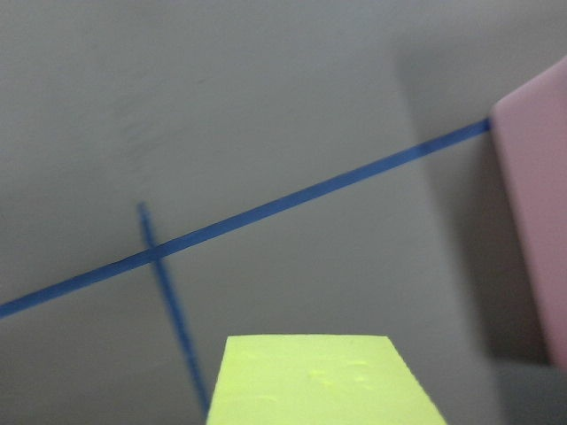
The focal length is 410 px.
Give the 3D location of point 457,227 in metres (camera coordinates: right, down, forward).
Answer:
(0.135, 0.010, 0.320)

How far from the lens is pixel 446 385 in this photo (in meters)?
0.320

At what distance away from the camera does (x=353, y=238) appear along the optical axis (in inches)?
12.42

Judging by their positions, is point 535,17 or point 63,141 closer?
point 63,141

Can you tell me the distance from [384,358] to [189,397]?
0.738 ft

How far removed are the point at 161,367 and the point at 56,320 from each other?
8.4 centimetres

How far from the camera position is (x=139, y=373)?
0.305 meters

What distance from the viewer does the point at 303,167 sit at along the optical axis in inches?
12.33

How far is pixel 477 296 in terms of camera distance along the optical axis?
0.321m

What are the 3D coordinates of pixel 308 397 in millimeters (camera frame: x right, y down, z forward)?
(6, 47, 106)

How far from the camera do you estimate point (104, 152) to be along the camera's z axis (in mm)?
304

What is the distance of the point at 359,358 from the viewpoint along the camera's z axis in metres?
0.128

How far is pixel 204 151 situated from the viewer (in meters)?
0.309

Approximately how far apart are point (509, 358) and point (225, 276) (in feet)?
0.759

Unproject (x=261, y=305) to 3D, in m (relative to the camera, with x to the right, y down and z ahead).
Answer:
(-0.017, 0.068, 0.311)

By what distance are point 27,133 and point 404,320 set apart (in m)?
0.315

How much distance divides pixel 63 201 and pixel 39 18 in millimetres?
136

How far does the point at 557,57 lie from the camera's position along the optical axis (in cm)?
32.5

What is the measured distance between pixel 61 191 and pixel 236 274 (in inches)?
5.57

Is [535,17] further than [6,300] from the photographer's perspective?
Yes
